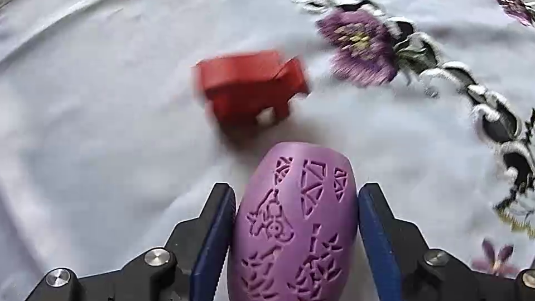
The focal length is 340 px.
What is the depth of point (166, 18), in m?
0.190
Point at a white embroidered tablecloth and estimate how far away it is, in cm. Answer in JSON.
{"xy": [51, 134], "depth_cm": 13.4}
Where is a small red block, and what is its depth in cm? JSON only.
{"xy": [250, 89], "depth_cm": 13.8}
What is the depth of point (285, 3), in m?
0.212
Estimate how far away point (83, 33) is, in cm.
17.3
